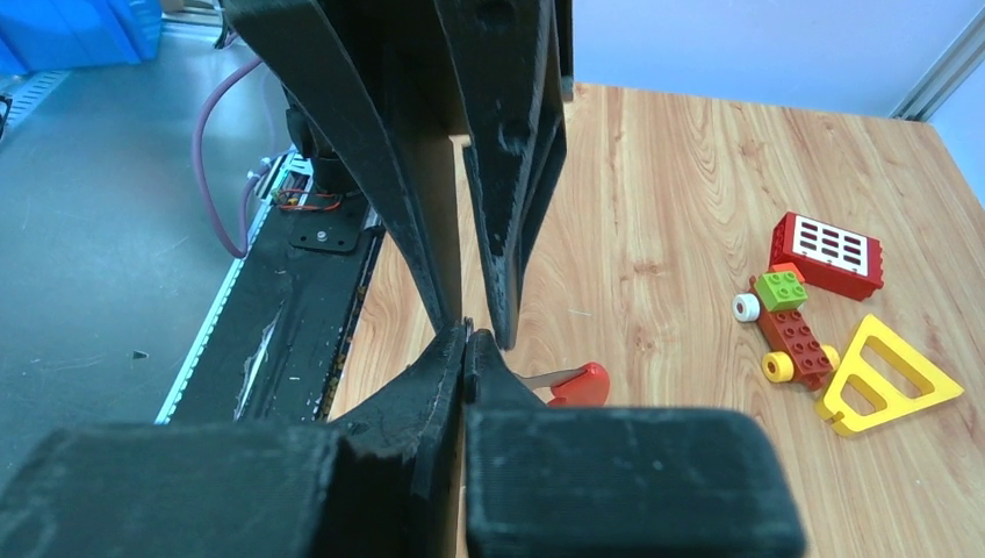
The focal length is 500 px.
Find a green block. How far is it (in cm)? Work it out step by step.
Location: (781, 291)
Endpoints: (781, 272), (781, 309)
Size in pixels = 309 - 272 = 37 px
Actual size: about 3.6 cm
Depth = focal length * actual size / size in pixels = 500 * 3.6 / 37 = 48.6 cm
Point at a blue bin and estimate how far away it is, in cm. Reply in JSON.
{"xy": [59, 34], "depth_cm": 63.7}
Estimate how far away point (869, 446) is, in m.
0.431
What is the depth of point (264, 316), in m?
0.473
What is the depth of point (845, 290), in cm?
51.6
